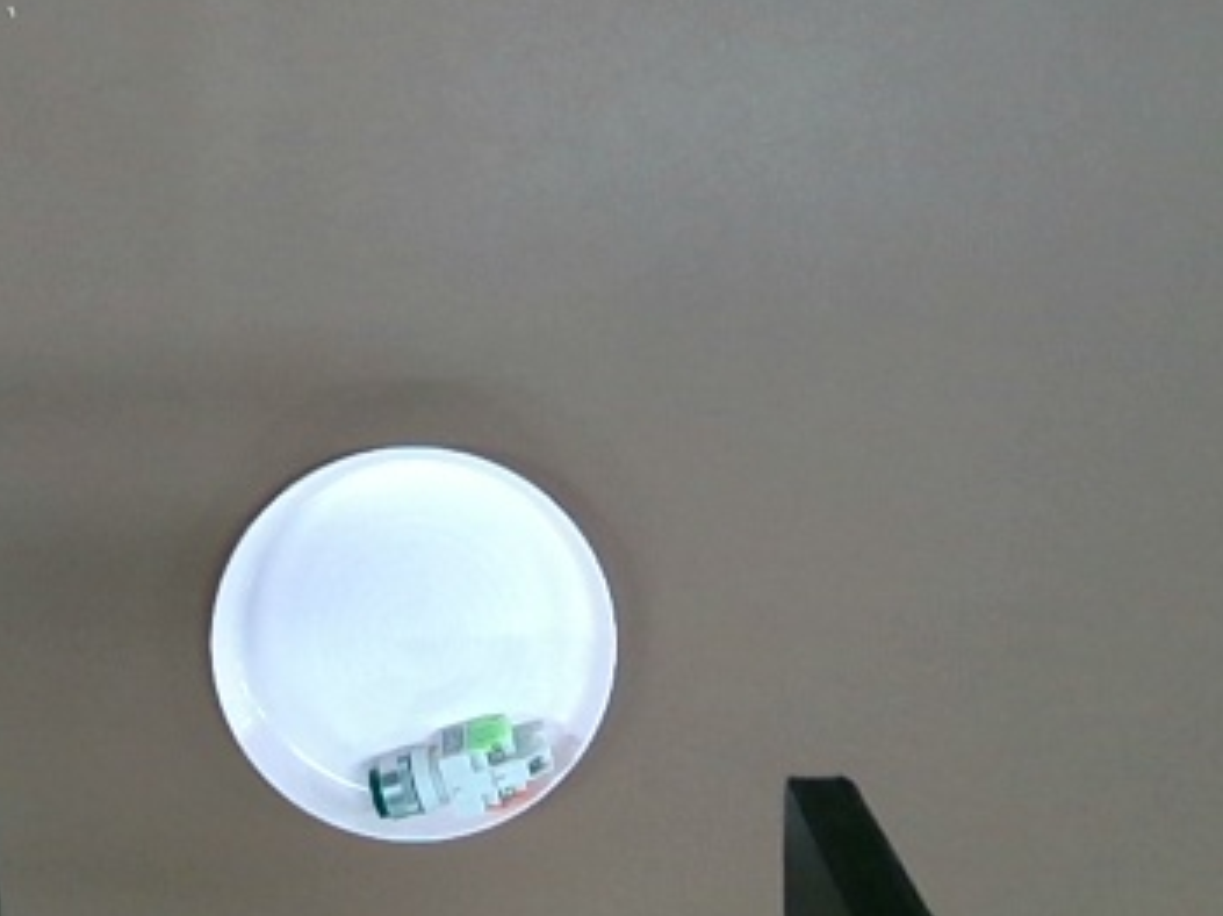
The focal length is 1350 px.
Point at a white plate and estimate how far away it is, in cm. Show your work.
Location: (412, 593)
Edges: (273, 785), (551, 507)
Span in pixels = √((551 − 273)² + (785 − 507)²) = 393 px
True span ≈ 18.2 cm
Depth = focal length × true span / span in pixels = 1350 × 18.2 / 393 = 62.5 cm
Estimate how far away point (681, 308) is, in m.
0.619
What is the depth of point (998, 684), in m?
0.633
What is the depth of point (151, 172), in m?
0.612
